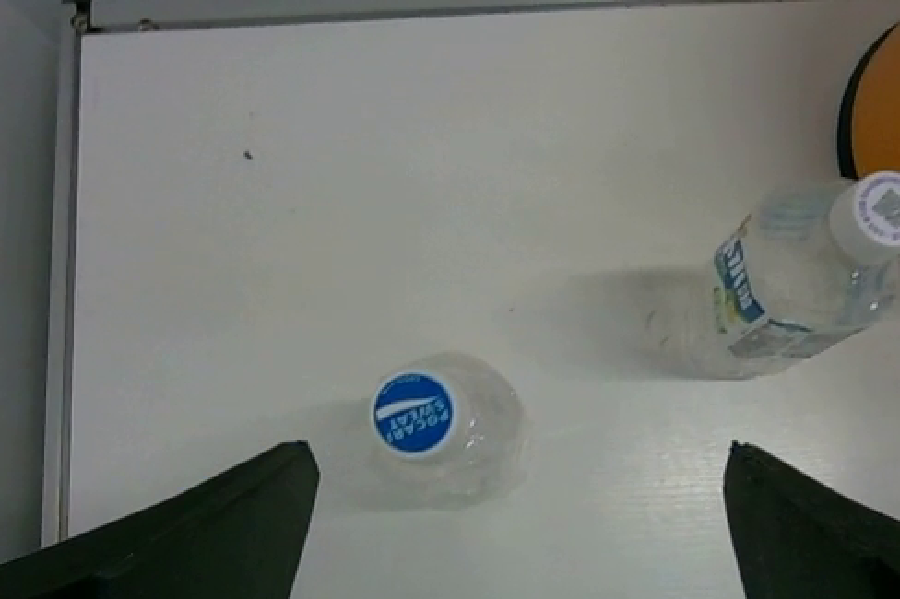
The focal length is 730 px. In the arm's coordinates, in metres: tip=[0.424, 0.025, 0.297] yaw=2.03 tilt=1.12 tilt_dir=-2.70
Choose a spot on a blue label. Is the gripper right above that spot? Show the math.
Blue label: pixel (414, 404)
Going straight down, the gripper lands at: (518, 521)
Gap right in the image ≈ -0.032 m
Gap up in the image ≈ 0.026 m
Image right, in the arm's axes = (cos(yaw), sin(yaw)) = (cos(2.03), sin(2.03)) = (-0.443, 0.896)
Image up, in the arm's axes = (-sin(yaw), cos(yaw)) = (-0.896, -0.443)
Move = gap right * image right + gap up * image up = -0.032 * (-0.443, 0.896) + 0.026 * (-0.896, -0.443) = (-0.009, -0.040) m
Goal = tip + move = (0.424, 0.025) + (-0.009, -0.040) = (0.415, -0.015) m
Distance to move = sqrt((-0.009)^2 + (-0.040)^2) = 0.041 m
Lined up (within 0.02 m)? 0.041 >= 0.02, so no
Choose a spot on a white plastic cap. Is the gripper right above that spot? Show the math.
White plastic cap: pixel (880, 216)
Going straight down, the gripper lands at: (518, 521)
Gap right in the image ≈ 0.130 m
Gap up in the image ≈ 0.096 m
Image right, in the arm's axes = (cos(yaw), sin(yaw)) = (cos(2.03), sin(2.03)) = (-0.443, 0.896)
Image up, in the arm's axes = (-sin(yaw), cos(yaw)) = (-0.896, -0.443)
Move = gap right * image right + gap up * image up = 0.130 * (-0.443, 0.896) + 0.096 * (-0.896, -0.443) = (-0.144, 0.074) m
Goal = tip + move = (0.424, 0.025) + (-0.144, 0.074) = (0.280, 0.099) m
Distance to move = sqrt((-0.144)^2 + 0.074^2) = 0.162 m
Lined up (within 0.02 m)? 0.162 >= 0.02, so no
